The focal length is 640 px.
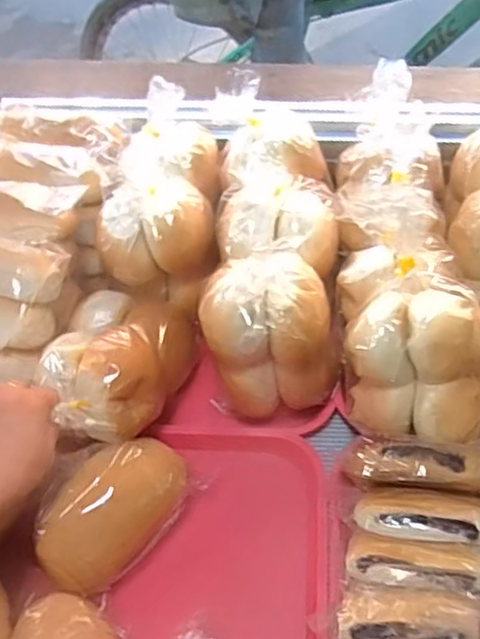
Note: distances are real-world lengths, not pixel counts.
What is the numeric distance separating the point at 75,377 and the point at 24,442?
3.66 inches

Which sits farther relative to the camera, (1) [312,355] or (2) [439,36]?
(2) [439,36]

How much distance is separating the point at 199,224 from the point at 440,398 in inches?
10.35

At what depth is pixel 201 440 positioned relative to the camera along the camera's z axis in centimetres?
58.9

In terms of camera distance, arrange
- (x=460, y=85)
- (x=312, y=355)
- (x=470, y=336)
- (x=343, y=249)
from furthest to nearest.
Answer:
(x=460, y=85)
(x=343, y=249)
(x=312, y=355)
(x=470, y=336)

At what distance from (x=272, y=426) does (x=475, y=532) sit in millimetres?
202

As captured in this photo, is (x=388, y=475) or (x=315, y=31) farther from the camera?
(x=315, y=31)

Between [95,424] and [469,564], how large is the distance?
1.000 ft

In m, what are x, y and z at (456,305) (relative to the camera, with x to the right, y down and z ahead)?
(0.174, -0.011, 0.509)

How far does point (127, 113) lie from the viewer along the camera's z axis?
2.208 ft

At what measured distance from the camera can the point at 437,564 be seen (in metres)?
0.476

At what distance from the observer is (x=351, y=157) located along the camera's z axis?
0.655 metres

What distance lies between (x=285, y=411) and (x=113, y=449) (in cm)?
17.0

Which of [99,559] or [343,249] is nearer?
[99,559]

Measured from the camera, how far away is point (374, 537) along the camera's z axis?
489mm

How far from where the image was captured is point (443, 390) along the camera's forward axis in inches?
20.18

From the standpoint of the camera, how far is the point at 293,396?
1.911 feet

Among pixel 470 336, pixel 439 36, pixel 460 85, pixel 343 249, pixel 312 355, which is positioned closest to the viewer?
pixel 470 336

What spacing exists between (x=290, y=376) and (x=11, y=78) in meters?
0.580

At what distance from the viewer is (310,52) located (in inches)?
58.87

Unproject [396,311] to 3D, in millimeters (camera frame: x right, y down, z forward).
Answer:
(126, -6, 510)

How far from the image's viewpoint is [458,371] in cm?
50.6

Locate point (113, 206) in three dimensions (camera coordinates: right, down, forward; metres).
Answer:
(-0.114, -0.103, 0.590)
